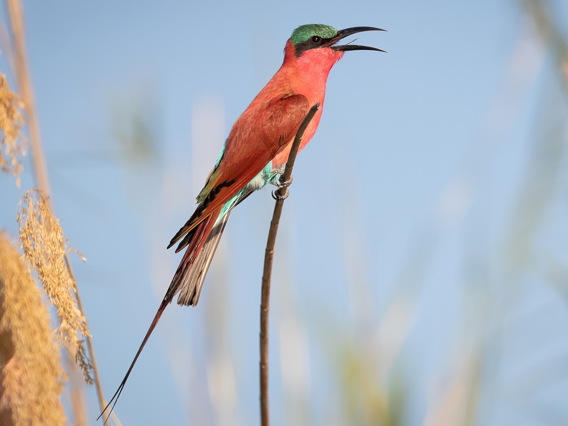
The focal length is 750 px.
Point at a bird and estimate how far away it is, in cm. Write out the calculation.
Position in the image: (256, 154)
Opposite edges: (100, 415), (333, 29)
Size in the image = sqrt((333 - 100)^2 + (415 - 29)^2) = 451 px
Physical size: about 32.0 cm
Depth = focal length * physical size / size in the image = 750 * 32.0 / 451 = 53.2 cm
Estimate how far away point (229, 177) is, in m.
0.51
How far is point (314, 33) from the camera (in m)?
0.62
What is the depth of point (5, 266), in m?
0.36
